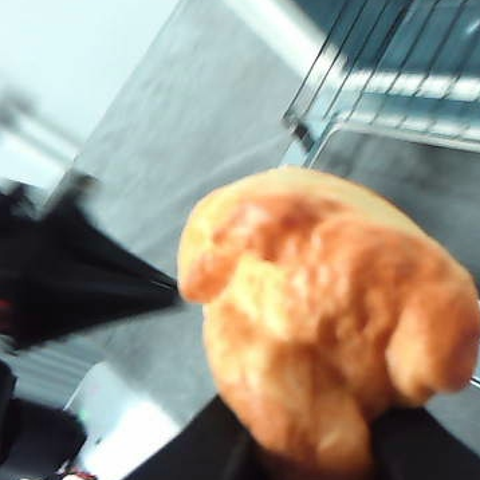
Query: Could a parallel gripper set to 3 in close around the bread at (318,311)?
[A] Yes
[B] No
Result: A
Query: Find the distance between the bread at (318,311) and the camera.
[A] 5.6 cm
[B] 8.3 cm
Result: B
